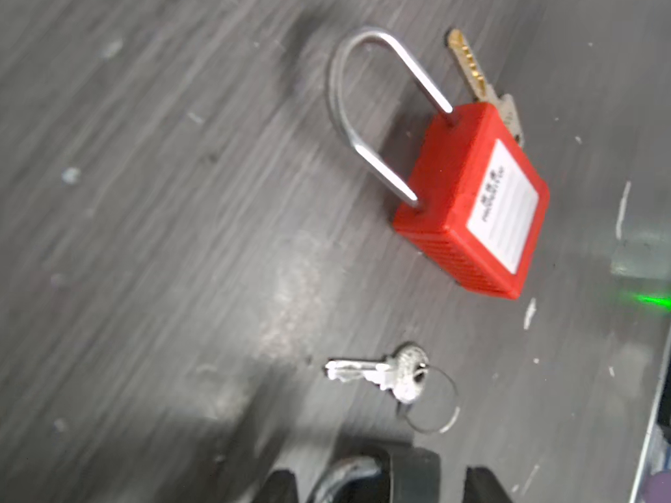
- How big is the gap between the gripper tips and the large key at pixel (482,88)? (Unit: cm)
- The large key at pixel (482,88) is 12.0 centimeters away.
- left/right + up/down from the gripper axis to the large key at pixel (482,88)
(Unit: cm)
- In the gripper's frame, pointing the fingers straight at the large key at pixel (482,88) calls for a shift of 3.7 centimeters right and 6.7 centimeters up.
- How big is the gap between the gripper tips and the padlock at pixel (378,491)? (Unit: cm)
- The padlock at pixel (378,491) is 2.1 centimeters away.
